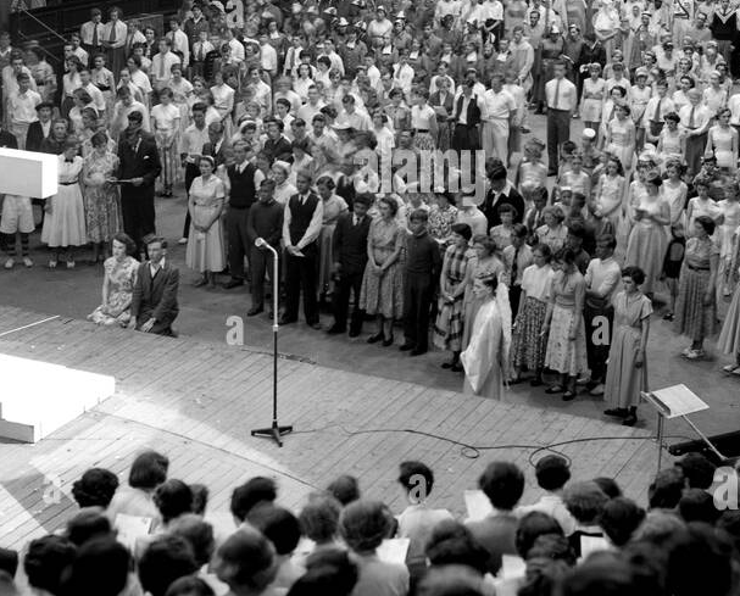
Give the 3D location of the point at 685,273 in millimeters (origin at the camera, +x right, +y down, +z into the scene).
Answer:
(3014, -232, 15482)

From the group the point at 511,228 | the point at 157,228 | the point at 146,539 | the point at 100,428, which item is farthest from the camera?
the point at 157,228

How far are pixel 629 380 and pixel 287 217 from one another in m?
3.93

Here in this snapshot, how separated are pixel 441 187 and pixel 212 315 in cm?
300

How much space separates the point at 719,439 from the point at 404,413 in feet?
7.87

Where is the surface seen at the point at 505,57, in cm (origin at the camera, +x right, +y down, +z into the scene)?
(189, -336, 2264)

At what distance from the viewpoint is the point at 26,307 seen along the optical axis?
52.6 ft

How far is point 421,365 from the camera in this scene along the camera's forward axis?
14.9 meters

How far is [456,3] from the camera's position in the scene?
25.2m

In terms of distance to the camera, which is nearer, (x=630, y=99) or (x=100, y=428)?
(x=100, y=428)

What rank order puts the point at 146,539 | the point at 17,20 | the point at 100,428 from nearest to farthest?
the point at 146,539 → the point at 100,428 → the point at 17,20

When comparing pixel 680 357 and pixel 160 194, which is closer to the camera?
pixel 680 357

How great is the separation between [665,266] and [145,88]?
23.1 ft

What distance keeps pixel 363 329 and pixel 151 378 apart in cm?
377

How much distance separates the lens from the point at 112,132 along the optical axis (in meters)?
18.7

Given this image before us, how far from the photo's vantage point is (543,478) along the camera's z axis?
7474 millimetres

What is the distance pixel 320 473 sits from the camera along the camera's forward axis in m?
11.0

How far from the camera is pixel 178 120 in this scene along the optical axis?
1958 cm

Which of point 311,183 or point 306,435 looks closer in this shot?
point 306,435

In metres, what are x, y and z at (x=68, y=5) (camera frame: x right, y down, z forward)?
(-4.66, -4.54, 25.25)

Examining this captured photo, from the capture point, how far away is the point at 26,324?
13440 mm

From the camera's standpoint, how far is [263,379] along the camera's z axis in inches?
496

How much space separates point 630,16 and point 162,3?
7.66 meters
